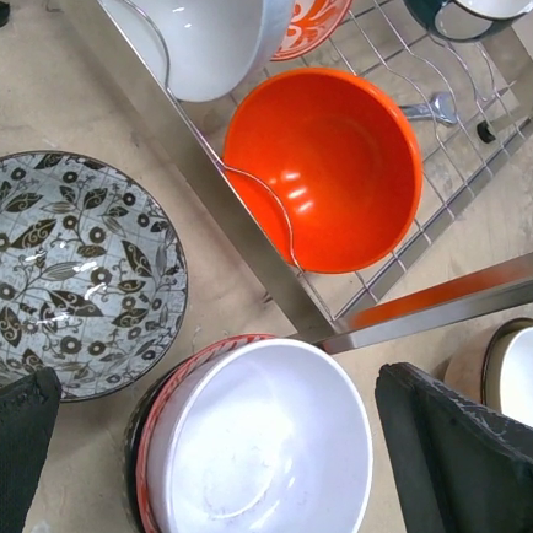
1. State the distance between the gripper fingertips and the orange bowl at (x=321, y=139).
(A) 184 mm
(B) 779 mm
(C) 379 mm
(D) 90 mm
A
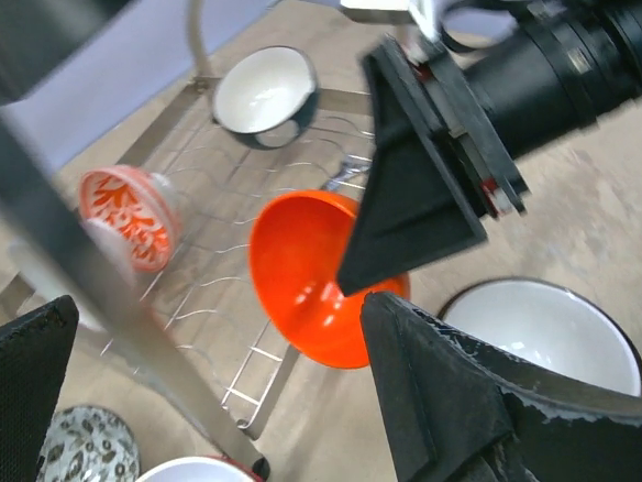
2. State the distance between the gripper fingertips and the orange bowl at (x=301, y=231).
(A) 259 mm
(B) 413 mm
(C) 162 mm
C
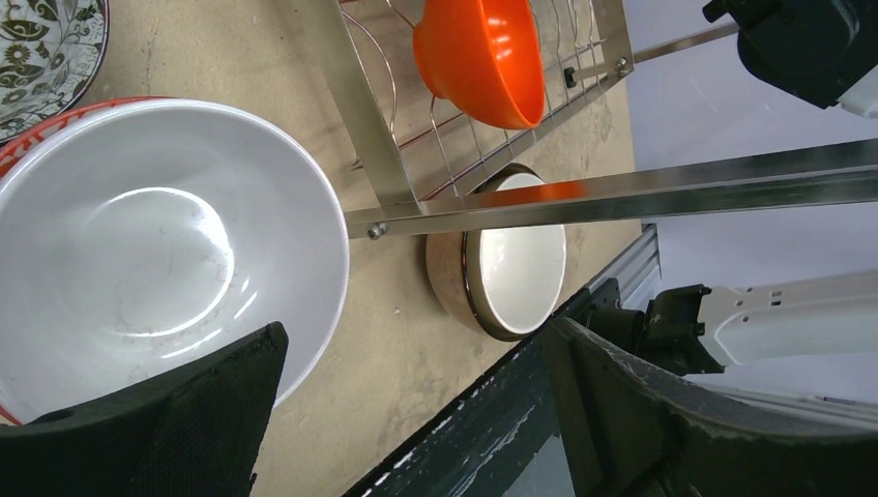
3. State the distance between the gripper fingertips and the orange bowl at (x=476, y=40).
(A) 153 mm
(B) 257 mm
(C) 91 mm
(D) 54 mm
A
